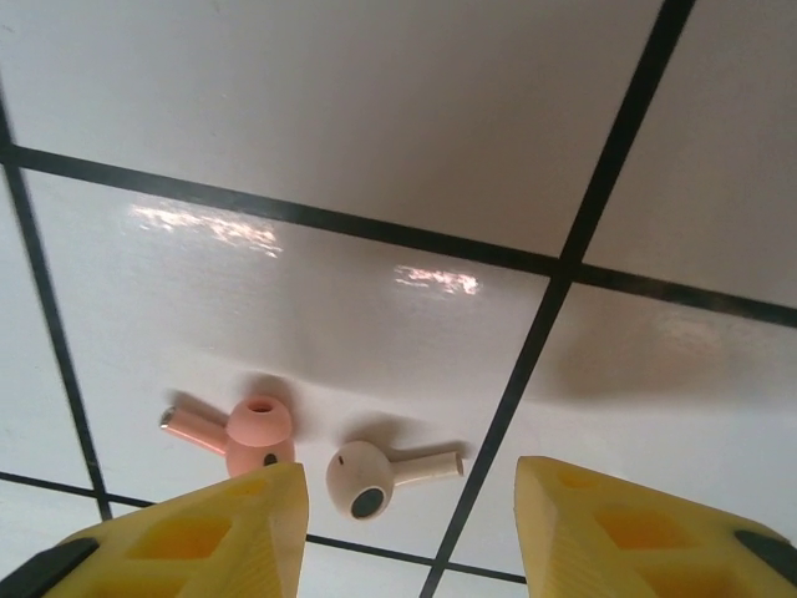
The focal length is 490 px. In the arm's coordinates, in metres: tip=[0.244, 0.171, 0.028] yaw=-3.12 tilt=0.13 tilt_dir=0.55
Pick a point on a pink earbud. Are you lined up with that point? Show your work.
Pink earbud: pixel (255, 439)
Where the gripper would land: (417, 414)
Error right in the picture ≈ -0.034 m
Error up in the picture ≈ 0.000 m
Picture right, in the arm's axes = (cos(yaw), sin(yaw)) = (cos(-3.12), sin(-3.12)) = (-1.000, -0.022)
Picture up, in the arm's axes = (-sin(yaw), cos(yaw)) = (0.022, -1.000)
Move = error right × picture right + error up × picture up = -0.034 × (-1.000, -0.022) + 0.000 × (0.022, -1.000) = (0.034, 0.001) m
Goal = tip + move = (0.244, 0.171) + (0.034, 0.001) = (0.278, 0.172) m
Length of the move = √(0.034² + 0.001²) = 0.034 m
Lined up (within 0.02 m)? 0.034 ≥ 0.02, so no
